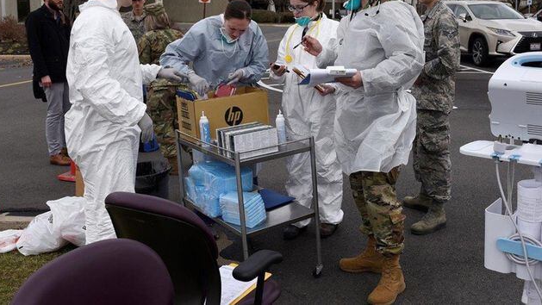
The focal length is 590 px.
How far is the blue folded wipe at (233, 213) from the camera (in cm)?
393.0
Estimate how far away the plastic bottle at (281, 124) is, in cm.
414.5
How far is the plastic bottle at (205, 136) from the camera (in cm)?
405.5
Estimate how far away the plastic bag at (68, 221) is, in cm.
418.4
